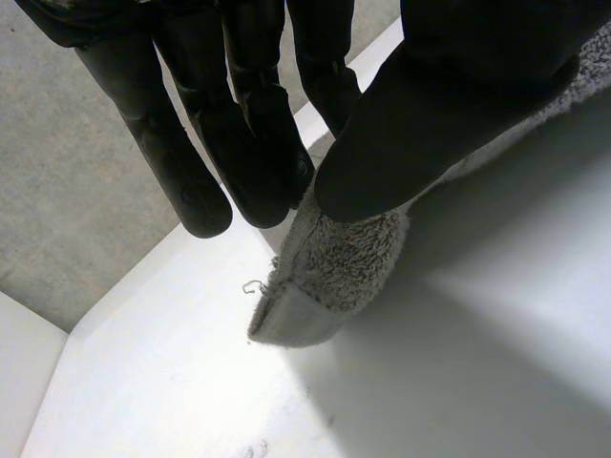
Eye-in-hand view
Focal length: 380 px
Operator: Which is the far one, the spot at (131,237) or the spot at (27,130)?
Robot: The spot at (131,237).
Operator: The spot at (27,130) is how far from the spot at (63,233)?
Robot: 17.1 centimetres.
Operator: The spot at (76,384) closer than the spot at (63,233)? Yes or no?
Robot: Yes.
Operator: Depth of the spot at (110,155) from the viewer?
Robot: 63.2 centimetres.
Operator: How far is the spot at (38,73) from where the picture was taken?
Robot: 56.9 centimetres.
